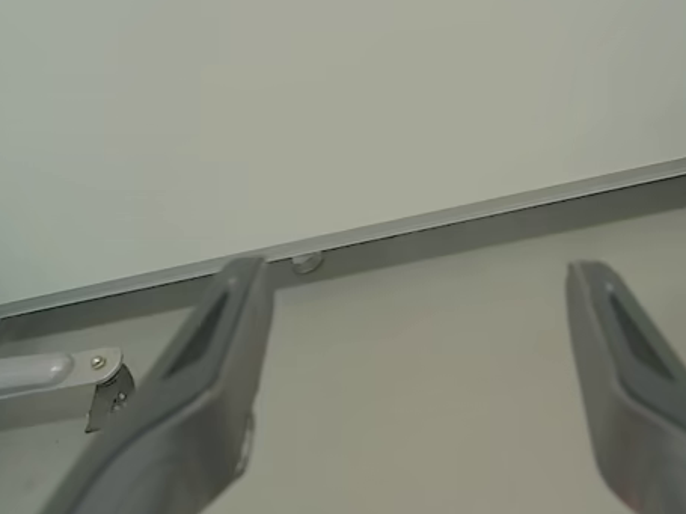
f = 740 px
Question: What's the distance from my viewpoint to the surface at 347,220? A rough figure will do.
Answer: 0.77 meters

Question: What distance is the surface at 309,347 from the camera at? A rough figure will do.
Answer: 0.79 meters

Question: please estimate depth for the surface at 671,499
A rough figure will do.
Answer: 0.07 meters

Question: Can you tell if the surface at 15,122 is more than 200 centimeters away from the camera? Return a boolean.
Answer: False

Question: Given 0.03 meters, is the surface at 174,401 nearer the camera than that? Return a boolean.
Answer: False

